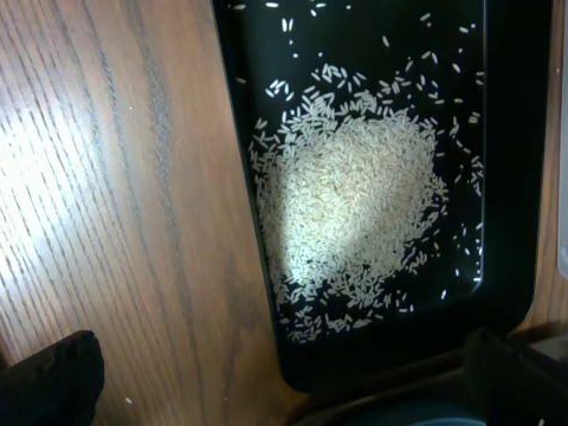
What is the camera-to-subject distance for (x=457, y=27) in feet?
0.799

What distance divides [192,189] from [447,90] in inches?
7.04

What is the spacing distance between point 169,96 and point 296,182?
0.092 meters

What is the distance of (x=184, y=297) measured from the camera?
10.06 inches

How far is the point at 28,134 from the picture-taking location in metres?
0.208

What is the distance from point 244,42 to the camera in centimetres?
21.7

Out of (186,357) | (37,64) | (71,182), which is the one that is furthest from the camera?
(186,357)

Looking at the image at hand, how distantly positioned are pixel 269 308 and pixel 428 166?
148 millimetres

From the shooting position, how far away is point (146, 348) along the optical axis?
26.0cm

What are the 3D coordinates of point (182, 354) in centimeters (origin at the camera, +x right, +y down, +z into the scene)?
(-7.1, 9.9, 26.7)

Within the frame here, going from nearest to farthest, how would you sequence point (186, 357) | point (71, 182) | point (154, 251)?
1. point (71, 182)
2. point (154, 251)
3. point (186, 357)

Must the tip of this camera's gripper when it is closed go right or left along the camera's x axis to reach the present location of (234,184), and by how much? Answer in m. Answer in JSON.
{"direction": "left", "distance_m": 0.029}

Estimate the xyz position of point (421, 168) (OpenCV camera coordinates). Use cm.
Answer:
(9.5, -3.1, 26.5)

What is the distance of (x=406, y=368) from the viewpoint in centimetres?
31.5

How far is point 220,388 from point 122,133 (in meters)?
0.192

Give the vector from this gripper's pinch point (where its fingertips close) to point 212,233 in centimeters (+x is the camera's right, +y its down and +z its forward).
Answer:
(-4.5, -2.1, 15.3)

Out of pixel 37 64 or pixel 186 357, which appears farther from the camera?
pixel 186 357

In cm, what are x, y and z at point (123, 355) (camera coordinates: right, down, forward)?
(-10.9, 9.6, 25.7)

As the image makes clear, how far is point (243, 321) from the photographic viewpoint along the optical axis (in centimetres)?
27.1

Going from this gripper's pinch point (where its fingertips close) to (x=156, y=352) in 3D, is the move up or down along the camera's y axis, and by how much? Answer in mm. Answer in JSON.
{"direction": "down", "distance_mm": 62}

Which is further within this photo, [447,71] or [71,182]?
[447,71]

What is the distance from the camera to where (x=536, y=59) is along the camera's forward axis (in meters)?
0.232

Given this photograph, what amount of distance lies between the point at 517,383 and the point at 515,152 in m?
0.230

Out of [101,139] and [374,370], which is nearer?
[101,139]

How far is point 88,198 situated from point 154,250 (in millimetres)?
50

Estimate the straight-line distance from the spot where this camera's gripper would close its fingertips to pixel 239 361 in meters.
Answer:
0.201

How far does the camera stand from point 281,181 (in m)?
0.245
